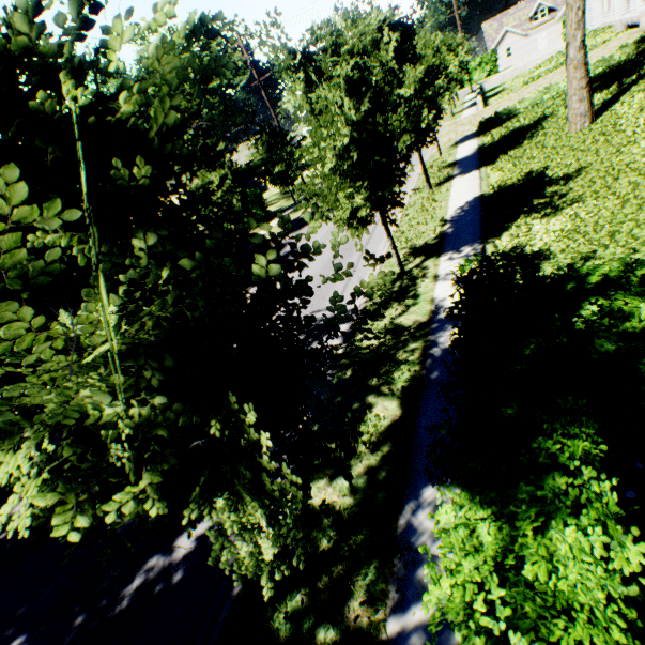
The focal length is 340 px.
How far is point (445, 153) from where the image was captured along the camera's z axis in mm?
20971

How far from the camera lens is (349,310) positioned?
9760mm

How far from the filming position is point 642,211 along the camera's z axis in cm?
699

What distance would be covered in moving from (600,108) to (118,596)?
20787 mm

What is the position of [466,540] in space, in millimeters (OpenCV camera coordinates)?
(1028, 1547, 2457)

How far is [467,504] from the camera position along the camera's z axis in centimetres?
258

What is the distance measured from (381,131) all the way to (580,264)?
16.0 feet

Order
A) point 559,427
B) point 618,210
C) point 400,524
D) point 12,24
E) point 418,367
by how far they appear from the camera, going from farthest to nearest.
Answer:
point 618,210, point 418,367, point 400,524, point 559,427, point 12,24

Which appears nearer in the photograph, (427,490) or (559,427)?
(559,427)

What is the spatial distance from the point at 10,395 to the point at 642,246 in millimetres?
8768

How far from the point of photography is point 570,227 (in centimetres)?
784

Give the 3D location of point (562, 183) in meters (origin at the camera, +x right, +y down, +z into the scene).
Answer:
(7.12, -4.15, 10.00)

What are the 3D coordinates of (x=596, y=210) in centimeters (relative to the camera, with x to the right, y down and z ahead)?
(650, -268, 800)

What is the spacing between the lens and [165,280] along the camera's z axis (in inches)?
56.4

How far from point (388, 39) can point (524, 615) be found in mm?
15620

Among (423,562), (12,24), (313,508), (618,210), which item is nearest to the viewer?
(12,24)

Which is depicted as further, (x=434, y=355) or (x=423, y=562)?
(x=434, y=355)

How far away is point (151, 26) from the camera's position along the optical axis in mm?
2188

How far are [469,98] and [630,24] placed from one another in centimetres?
1726

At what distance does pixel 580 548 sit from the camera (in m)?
2.14

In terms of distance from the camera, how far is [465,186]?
1406 cm

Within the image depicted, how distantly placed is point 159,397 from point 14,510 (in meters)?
10.6

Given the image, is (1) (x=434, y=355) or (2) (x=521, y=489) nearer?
(2) (x=521, y=489)
